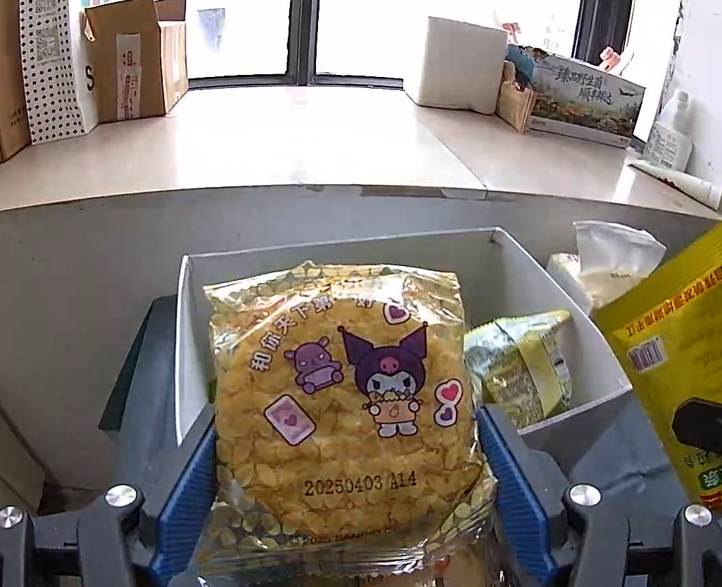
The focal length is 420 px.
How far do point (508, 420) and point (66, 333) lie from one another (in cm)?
55.0

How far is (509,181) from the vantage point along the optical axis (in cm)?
47.4

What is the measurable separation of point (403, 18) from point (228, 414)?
0.957 m

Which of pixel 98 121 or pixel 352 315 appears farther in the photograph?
pixel 98 121

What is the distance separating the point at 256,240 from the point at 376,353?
342 mm

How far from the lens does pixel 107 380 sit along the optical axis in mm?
512

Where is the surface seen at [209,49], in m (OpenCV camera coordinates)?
(-0.327, -0.532, 0.764)

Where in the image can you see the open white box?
(187, 346)

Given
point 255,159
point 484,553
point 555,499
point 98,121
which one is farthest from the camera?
point 98,121

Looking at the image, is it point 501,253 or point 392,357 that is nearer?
point 392,357

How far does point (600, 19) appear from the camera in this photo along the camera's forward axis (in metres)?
0.768

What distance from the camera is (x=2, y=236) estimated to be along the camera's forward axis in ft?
1.165

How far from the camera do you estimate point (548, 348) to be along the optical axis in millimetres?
274

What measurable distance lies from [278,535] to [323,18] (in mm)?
944

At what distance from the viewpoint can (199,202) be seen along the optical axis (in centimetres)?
39.4

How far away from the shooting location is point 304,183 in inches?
16.00

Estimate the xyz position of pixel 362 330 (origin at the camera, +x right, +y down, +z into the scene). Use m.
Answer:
(0.000, 0.010, 0.115)

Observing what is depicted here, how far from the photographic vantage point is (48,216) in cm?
36.0
